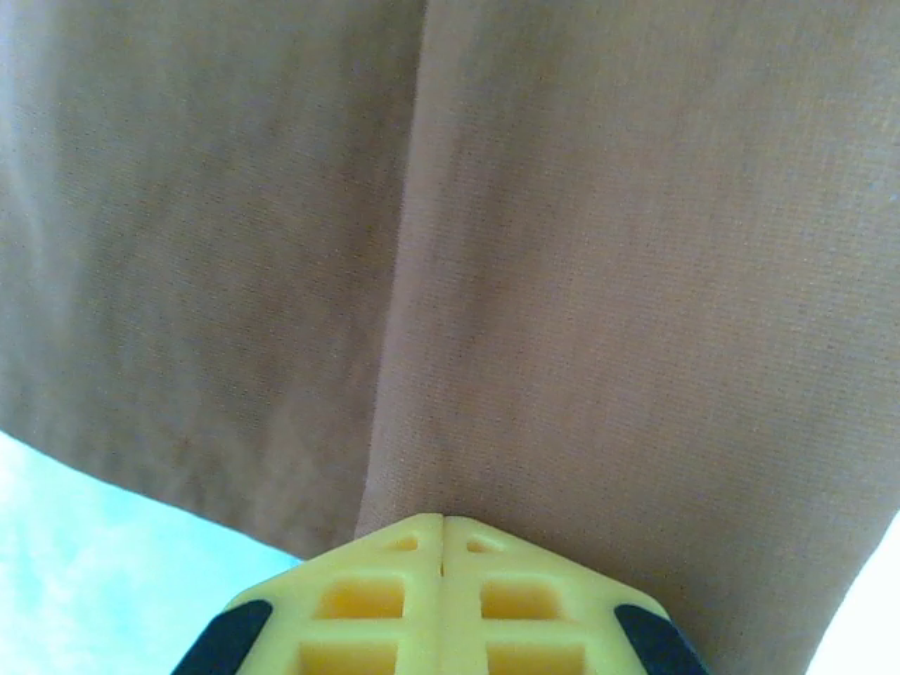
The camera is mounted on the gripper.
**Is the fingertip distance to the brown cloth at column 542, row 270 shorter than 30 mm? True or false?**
false

